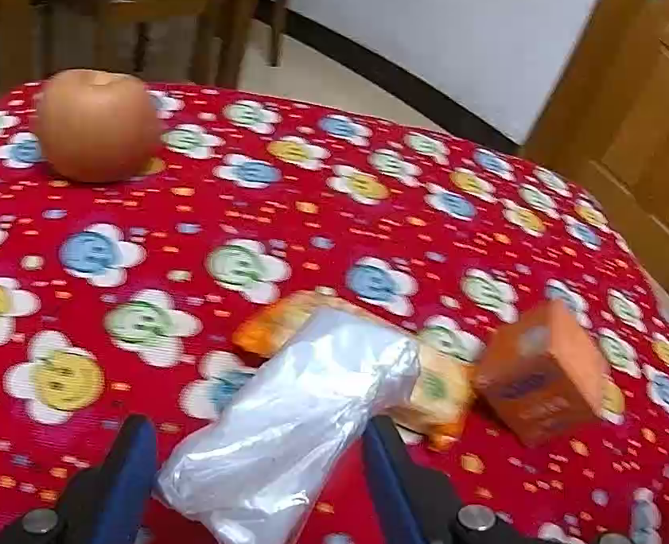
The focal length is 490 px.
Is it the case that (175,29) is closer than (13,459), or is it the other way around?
(13,459)

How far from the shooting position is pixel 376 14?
1.789m

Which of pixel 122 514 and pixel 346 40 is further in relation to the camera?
pixel 346 40

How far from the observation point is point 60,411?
0.158m

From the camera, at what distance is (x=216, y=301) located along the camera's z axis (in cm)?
22.0

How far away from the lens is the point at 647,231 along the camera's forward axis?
1.603 m

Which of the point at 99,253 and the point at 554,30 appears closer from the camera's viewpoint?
the point at 99,253

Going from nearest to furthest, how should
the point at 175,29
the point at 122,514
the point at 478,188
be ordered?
1. the point at 122,514
2. the point at 478,188
3. the point at 175,29

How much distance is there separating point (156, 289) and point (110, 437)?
0.251 feet

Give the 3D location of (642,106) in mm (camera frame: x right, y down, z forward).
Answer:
(1140, -607, 1457)

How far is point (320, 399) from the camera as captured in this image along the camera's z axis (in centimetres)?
11.3

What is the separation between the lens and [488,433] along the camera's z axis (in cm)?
21.5

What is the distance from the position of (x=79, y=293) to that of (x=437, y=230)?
0.713 ft

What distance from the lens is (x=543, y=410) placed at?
0.199 meters

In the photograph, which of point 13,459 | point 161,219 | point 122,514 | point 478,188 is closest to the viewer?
point 122,514

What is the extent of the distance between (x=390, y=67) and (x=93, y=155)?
1818 mm

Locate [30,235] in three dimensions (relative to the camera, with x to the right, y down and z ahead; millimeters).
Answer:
(-151, -21, 211)

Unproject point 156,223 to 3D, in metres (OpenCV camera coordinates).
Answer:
(-0.092, -0.026, 0.243)

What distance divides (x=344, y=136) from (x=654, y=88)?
5.421ft

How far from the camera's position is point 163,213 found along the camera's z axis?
0.820 ft

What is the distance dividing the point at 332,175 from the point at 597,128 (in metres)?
1.709

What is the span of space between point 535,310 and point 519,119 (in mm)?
1612

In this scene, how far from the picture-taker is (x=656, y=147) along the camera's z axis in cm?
147.8
